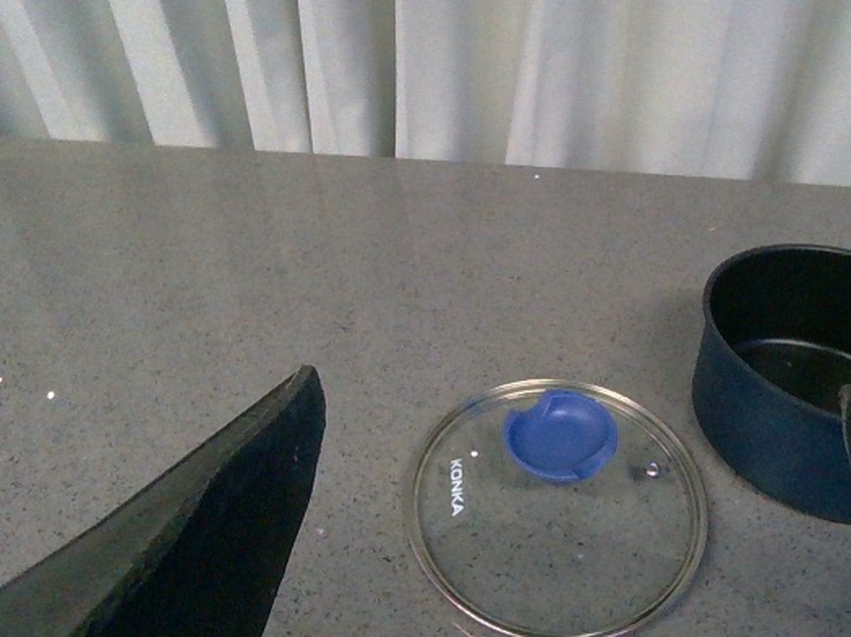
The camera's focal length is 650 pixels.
Moving straight along its axis, the tool tip reaches the level of the lid at (x=556, y=508) after 16.0 centimetres.
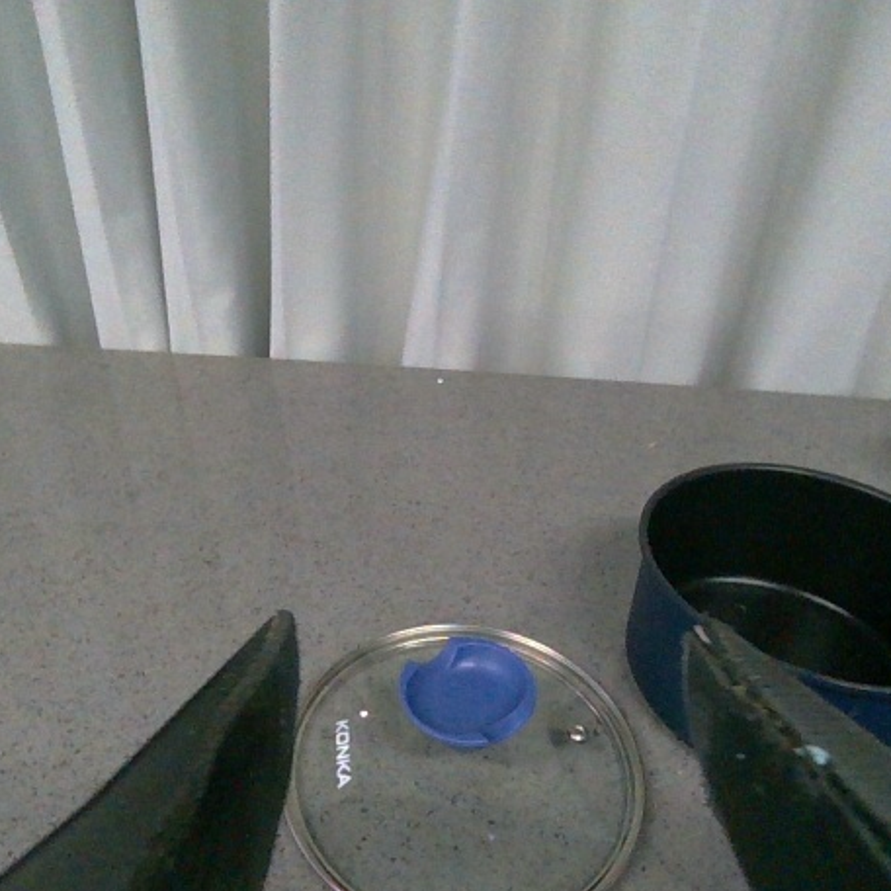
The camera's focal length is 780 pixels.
Moving straight along its axis, the tool tip reaches the level of the lid at (x=467, y=770) after 16.7 centimetres.
